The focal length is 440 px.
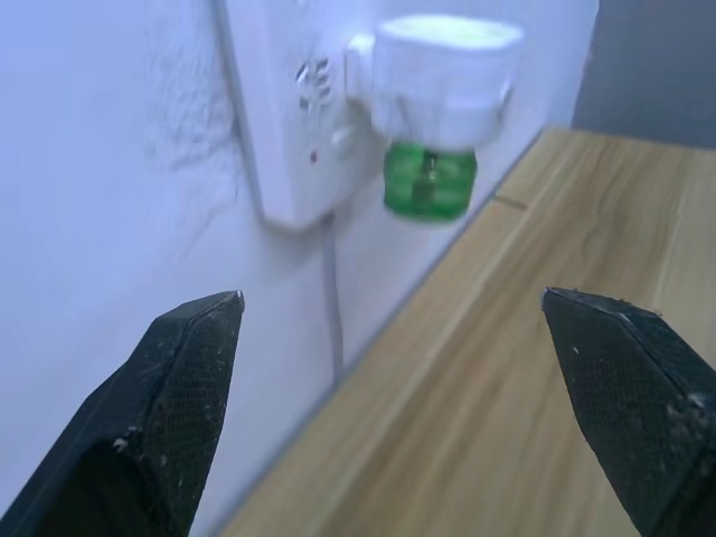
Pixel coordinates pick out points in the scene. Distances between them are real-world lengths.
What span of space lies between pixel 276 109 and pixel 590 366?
0.146 meters

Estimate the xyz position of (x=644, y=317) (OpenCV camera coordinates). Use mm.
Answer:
(50, 9, 76)

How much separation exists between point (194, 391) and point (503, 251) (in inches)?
16.49

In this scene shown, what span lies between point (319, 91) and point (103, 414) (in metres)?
0.164

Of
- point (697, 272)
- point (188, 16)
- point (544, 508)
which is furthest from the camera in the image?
point (697, 272)

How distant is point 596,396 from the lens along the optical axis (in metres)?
0.081

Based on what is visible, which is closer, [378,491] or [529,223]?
[378,491]

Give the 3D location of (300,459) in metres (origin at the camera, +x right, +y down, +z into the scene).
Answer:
(-0.042, 0.137, 0.314)

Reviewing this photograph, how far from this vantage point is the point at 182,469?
2.64 inches

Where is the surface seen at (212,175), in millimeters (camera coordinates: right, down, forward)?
(-62, -39, 185)

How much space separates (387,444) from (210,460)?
0.260 m

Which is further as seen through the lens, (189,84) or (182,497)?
(189,84)

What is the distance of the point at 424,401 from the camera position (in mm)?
339

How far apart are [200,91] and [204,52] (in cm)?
1.4

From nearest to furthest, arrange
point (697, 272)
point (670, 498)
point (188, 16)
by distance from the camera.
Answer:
1. point (670, 498)
2. point (188, 16)
3. point (697, 272)

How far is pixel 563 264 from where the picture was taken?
1.400 ft

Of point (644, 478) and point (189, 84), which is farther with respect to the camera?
point (189, 84)

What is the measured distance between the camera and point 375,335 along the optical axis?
403mm

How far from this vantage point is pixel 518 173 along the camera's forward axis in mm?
554

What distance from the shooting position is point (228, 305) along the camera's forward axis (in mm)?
93

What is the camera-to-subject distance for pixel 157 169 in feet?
0.538

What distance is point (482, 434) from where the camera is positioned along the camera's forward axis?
1.028ft

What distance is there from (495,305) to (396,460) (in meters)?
0.167
